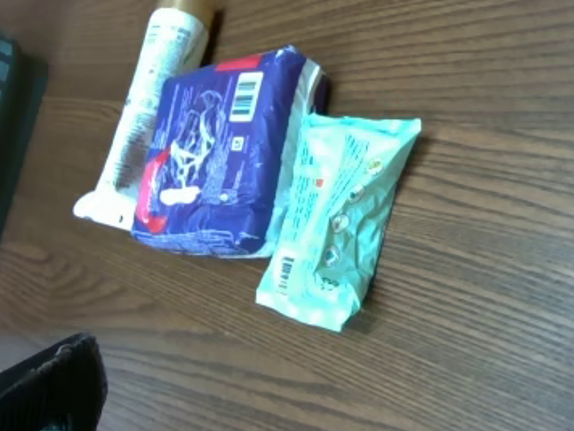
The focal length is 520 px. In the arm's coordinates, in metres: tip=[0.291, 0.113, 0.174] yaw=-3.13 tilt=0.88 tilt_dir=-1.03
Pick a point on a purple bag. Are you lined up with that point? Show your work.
Purple bag: pixel (234, 107)
Spot straight below the gripper: (558, 348)
Offset right in the image ≈ -0.169 m
Offset up in the image ≈ 0.141 m
Image right, in the arm's axes = (cos(yaw), sin(yaw)) = (cos(-3.13), sin(-3.13)) = (-1.000, -0.012)
Image up, in the arm's axes = (-sin(yaw), cos(yaw)) = (0.012, -1.000)
Move = offset right × image right + offset up × image up = -0.169 × (-1.000, -0.012) + 0.141 × (0.012, -1.000) = (0.171, -0.139) m
Goal = tip + move = (0.291, 0.113) + (0.171, -0.139) = (0.462, -0.026) m
Length of the move = √(0.171² + (-0.139)²) = 0.220 m
Lined up (within 0.02 m)? 0.220 ≥ 0.02, so no
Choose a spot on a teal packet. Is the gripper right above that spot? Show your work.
Teal packet: pixel (352, 152)
Spot straight below the gripper: (558, 348)
Offset right in the image ≈ -0.099 m
Offset up in the image ≈ 0.106 m
Image right, in the arm's axes = (cos(yaw), sin(yaw)) = (cos(-3.13), sin(-3.13)) = (-1.000, -0.012)
Image up, in the arm's axes = (-sin(yaw), cos(yaw)) = (0.012, -1.000)
Move = offset right × image right + offset up × image up = -0.099 × (-1.000, -0.012) + 0.106 × (0.012, -1.000) = (0.100, -0.105) m
Goal = tip + move = (0.291, 0.113) + (0.100, -0.105) = (0.391, 0.008) m
Length of the move = √(0.100² + (-0.105)²) = 0.145 m
Lined up (within 0.02 m)? 0.145 ≥ 0.02, so no
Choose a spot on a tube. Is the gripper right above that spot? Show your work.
Tube: pixel (181, 20)
Spot straight below the gripper: (558, 348)
Offset right in the image ≈ -0.246 m
Offset up in the image ≈ 0.236 m
Image right, in the arm's axes = (cos(yaw), sin(yaw)) = (cos(-3.13), sin(-3.13)) = (-1.000, -0.012)
Image up, in the arm's axes = (-sin(yaw), cos(yaw)) = (0.012, -1.000)
Move = offset right × image right + offset up × image up = -0.246 × (-1.000, -0.012) + 0.236 × (0.012, -1.000) = (0.249, -0.233) m
Goal = tip + move = (0.291, 0.113) + (0.249, -0.233) = (0.540, -0.120) m
Length of the move = √(0.249² + (-0.233)²) = 0.341 m
Lined up (within 0.02 m)? 0.341 ≥ 0.02, so no
